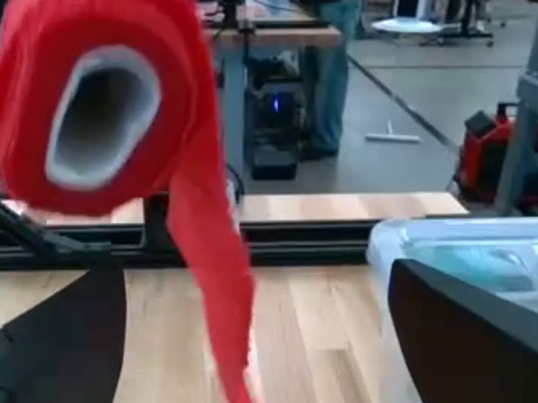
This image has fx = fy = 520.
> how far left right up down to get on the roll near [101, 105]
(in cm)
3.0 left and 3.9 up
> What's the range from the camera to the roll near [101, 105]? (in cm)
9.1
